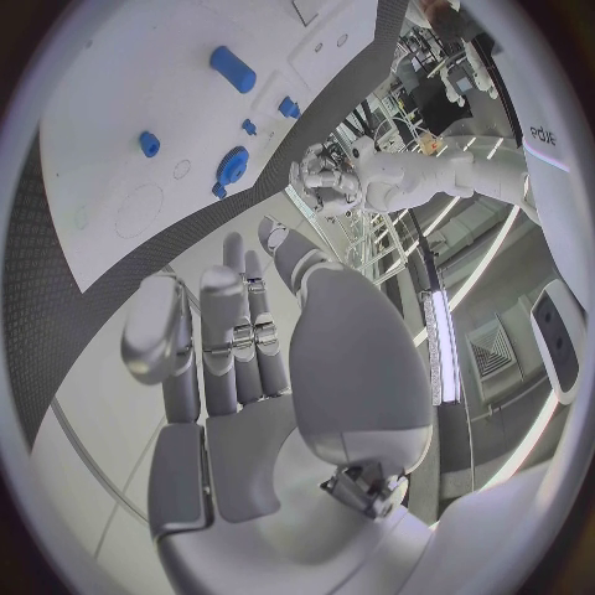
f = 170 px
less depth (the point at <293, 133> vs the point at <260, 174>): the point at <293, 133>
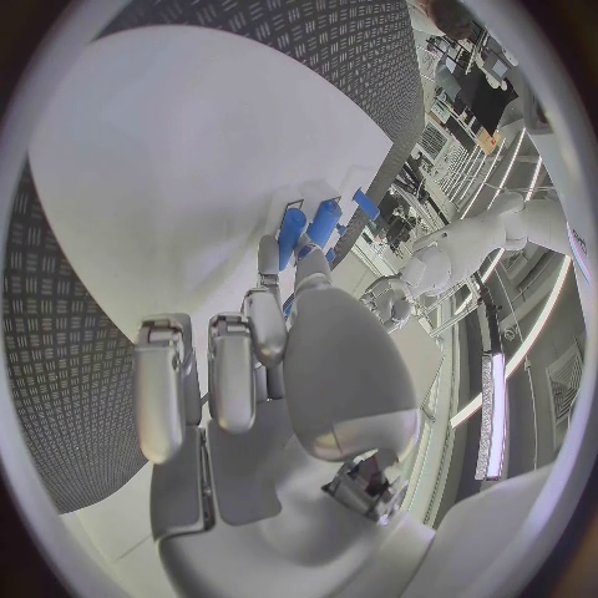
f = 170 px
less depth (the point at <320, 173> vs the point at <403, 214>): the point at <320, 173>
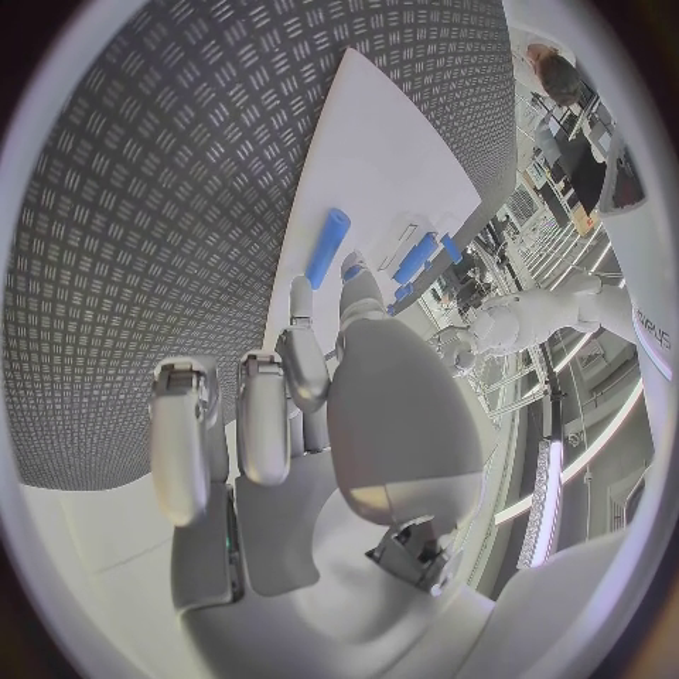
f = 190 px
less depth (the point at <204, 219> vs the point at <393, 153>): the point at <204, 219>
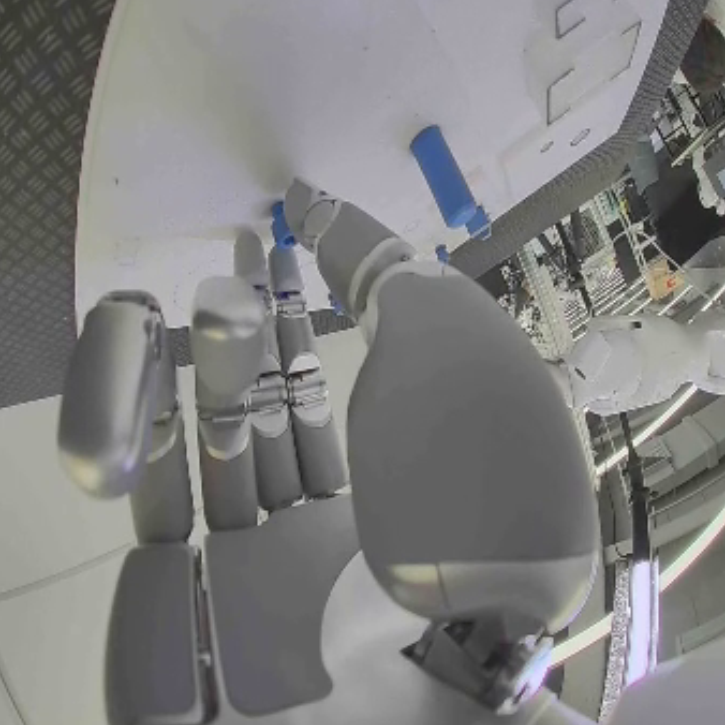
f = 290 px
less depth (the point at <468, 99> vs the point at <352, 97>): the point at <352, 97>
